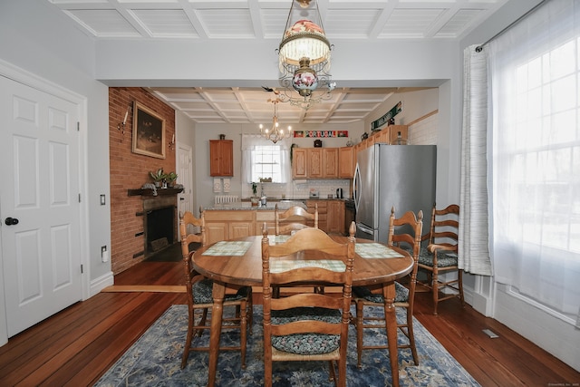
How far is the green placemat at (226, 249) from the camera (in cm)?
197.2
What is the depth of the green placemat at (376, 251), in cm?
189.7
